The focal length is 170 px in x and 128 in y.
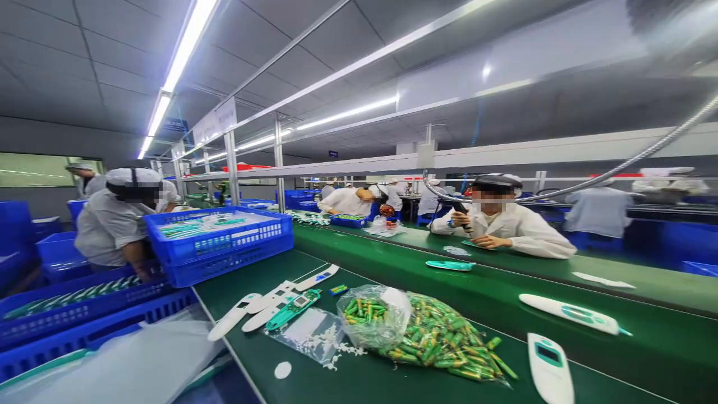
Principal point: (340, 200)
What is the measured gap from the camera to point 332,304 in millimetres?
438

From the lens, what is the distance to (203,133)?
4.232ft

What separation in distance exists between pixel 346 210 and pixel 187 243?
4.310ft

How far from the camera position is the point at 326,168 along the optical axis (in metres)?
1.31

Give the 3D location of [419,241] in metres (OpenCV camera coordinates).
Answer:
(0.465, 0.322, 1.023)

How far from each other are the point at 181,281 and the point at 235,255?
15.3 centimetres

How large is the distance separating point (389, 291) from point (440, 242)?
827mm

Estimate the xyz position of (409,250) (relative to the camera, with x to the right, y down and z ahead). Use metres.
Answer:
(0.303, 0.299, 0.770)

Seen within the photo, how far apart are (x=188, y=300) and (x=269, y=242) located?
0.33 meters

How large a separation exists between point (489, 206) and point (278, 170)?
1236mm

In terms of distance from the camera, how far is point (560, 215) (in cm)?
325.2

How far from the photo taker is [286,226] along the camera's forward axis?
0.73 meters

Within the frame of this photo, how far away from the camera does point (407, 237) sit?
3.405 feet

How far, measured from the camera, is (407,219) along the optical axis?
4.50 m

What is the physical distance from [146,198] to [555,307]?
1.75 meters

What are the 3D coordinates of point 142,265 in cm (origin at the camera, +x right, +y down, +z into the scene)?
(-120.2, 52.6, 104.4)

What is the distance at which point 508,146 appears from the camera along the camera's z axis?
363 mm

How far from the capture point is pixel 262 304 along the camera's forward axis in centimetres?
41.9
